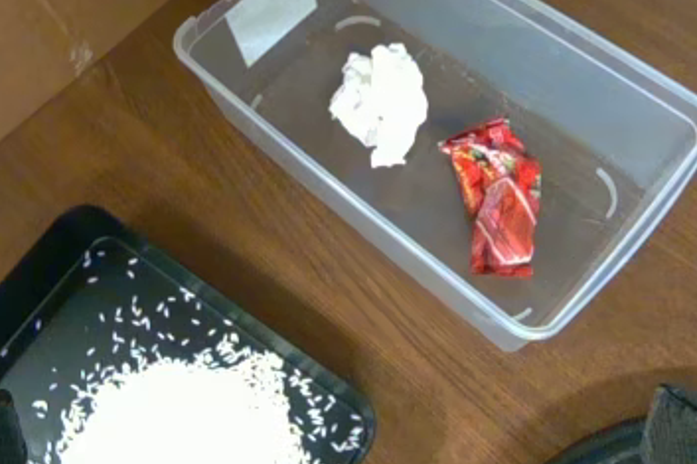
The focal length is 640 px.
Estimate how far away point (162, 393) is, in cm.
42.8
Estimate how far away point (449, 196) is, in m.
0.469
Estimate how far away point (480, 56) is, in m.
0.500
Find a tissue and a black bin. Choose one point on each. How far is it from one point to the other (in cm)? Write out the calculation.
Tissue: pixel (380, 99), depth ≈ 48.4 cm
Black bin: pixel (44, 265), depth ≈ 45.1 cm
Difference across the image ≈ 26.8 cm
Depth difference = 48.4 − 45.1 = 3.3 cm
Total distance = √(difference across the image² + depth difference²) = √(26.8² + 3.3²) = 27.0 cm
